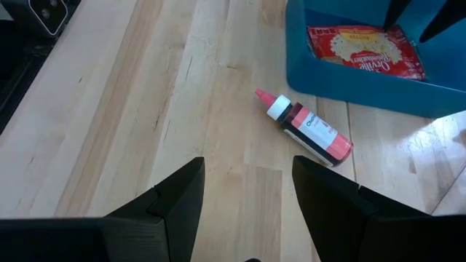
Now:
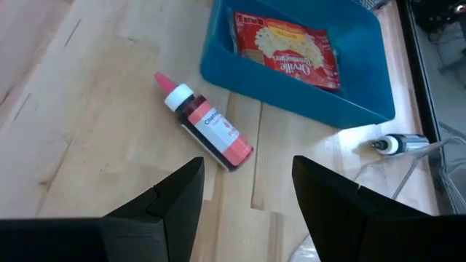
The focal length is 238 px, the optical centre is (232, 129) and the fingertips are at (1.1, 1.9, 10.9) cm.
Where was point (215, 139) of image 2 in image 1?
[318, 138]
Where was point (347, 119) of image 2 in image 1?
[441, 106]
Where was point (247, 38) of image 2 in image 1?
[323, 48]
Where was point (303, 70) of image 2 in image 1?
[383, 66]
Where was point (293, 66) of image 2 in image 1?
[372, 65]
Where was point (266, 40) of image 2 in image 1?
[341, 46]
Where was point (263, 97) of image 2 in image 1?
[348, 97]
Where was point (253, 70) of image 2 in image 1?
[338, 73]
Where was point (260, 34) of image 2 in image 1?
[334, 42]
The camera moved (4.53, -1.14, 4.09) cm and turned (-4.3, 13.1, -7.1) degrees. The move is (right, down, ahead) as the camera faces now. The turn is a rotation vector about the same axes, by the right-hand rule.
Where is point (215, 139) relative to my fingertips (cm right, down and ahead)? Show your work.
In image 1: (318, 138)
Lens distortion: small
Without the rotation = (318, 138) rotated by (4.3, -13.1, 7.1) degrees = (260, 127)
Disparity in x = 260 - 215 = 45 px
Pixels from centre = 260 - 232 = 28 px
Depth = (focal length × move right - pixels from centre × move ahead) / disparity = (238 × 4.53 - 28 × 4.09) / 45 = (1078.14 - 114.52) / 45 = 963.62 / 45 = 21.4 cm
Right of the camera = (x - centre x) × depth / focal length = (215 - 232) × 21.4 / 238 = -1.5 cm
Down from the camera = (y - centre y) × depth / focal length = (139 - 129) × 21.4 / 238 = 0.9 cm
From the fingertips = (right, down, depth) - fingertips = (-1.5, 0.9, 21.4) - (1.1, 1.9, 10.9) = (-2.6, -1.0, 10.5) cm
Between the fingers? no
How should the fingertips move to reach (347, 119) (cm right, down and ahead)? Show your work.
In image 1: (441, 106)
Lens distortion: small, but the parallax is too slight for a reliable depth
Depth ≈ 30.6 cm
Right of the camera ≈ 15.0 cm
Down from the camera ≈ -1.2 cm
From the fingertips = (right, down, depth) - fingertips = (15.0, -1.2, 30.6) - (1.1, 1.9, 10.9) = (13.9, -3.1, 19.7) cm
Between the fingers? no
